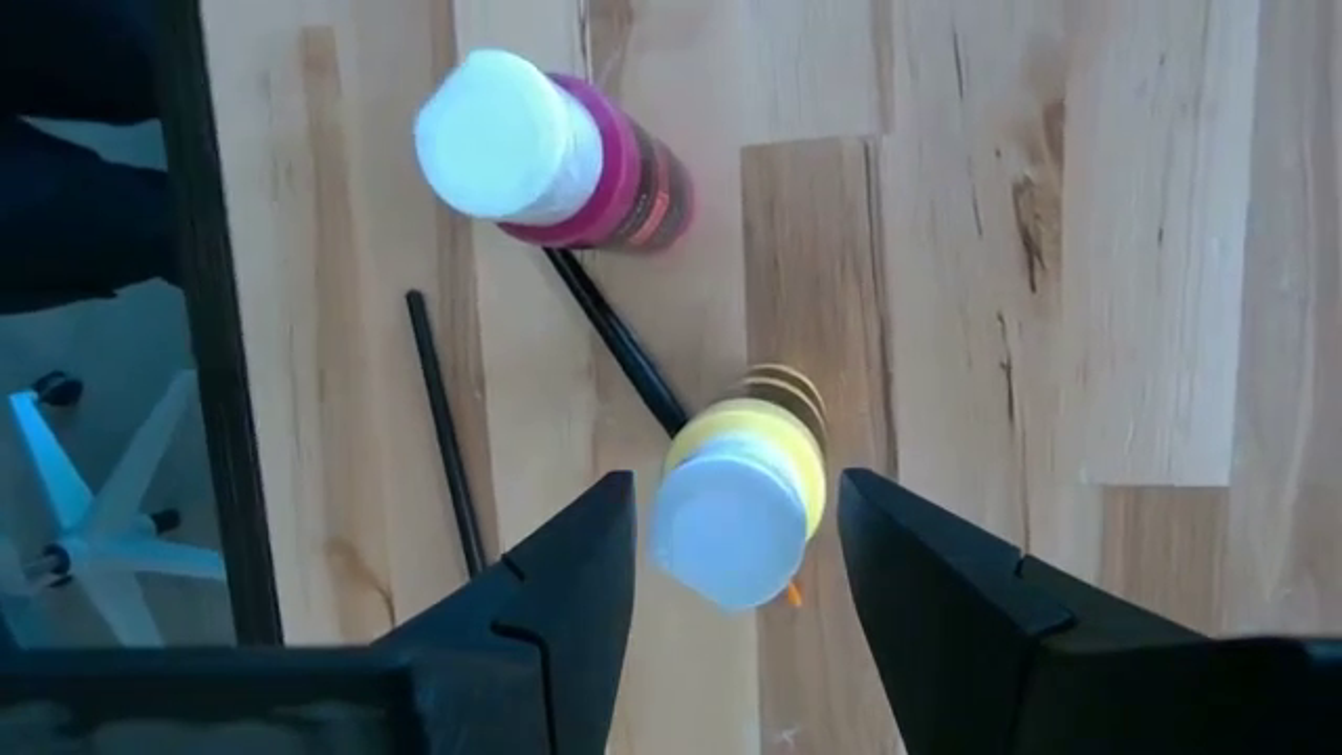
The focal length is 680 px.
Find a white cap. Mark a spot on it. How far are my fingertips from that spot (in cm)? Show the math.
Where the fingertips would meet: pixel (750, 493), depth: about 10.9 cm
White cap: pixel (506, 128), depth: about 11.1 cm
Ahead = object depth - fingertip depth = 11.1 - 10.9 = 0.2 cm
Right of the fingertips: about -4.0 cm
Down from the fingertips: about -5.9 cm
Distance = sqrt(ahead^2 + right^2 + down^2) = sqrt(0.2^2 + (-4.0)^2 + (-5.9)^2) = 7.1 cm
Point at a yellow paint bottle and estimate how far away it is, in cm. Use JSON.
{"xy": [739, 506], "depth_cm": 11.1}
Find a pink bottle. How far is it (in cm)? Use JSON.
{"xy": [542, 164], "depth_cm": 11.2}
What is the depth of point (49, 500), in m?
1.24
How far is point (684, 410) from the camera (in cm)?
21.5
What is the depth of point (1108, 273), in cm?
18.5
